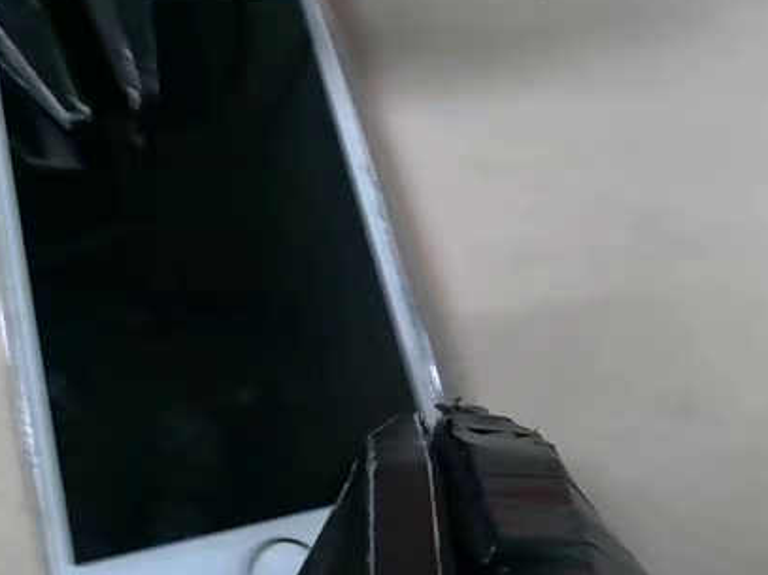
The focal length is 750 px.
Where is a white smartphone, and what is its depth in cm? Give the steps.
Pixel: (210, 470)
Edges: (4, 346), (400, 267)
Size in pixels = √((400 − 4)² + (346 − 267)²) = 404 px
Actual size ≈ 5.8 cm
Distance = focal length × actual size / size in pixels = 750 × 5.8 / 404 = 10.8 cm
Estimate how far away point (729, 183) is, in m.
0.119
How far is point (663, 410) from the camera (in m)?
0.109
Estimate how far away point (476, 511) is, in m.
0.067
